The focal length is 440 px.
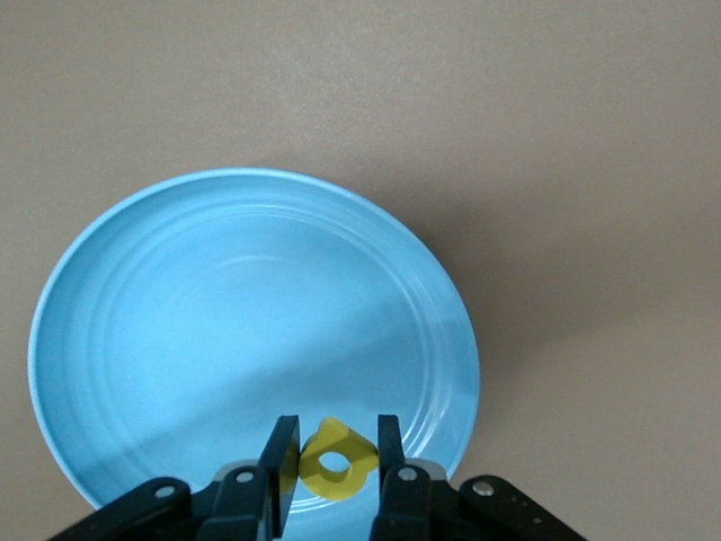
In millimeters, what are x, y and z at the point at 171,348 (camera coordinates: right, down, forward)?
(-93, 35, 210)

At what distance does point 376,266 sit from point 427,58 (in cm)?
9.3

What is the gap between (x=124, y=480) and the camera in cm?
21.2

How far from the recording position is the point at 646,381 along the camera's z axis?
0.748 ft

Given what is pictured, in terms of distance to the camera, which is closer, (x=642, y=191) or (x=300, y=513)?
(x=642, y=191)

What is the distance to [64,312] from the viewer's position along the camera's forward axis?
0.624 feet

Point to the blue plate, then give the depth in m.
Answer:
(254,337), 0.210 m

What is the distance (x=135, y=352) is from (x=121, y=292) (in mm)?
31

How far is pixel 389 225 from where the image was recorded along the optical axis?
0.586 ft

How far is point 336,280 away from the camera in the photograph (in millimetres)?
204

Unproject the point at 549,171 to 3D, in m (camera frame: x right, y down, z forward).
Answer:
(0.086, -0.048, 0.201)

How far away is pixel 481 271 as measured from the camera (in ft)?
0.691

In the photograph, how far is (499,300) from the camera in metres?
0.214

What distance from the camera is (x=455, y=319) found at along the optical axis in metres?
0.191

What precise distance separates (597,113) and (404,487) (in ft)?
0.591

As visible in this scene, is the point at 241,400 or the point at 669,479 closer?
the point at 241,400

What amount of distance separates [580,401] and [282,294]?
6.50 inches
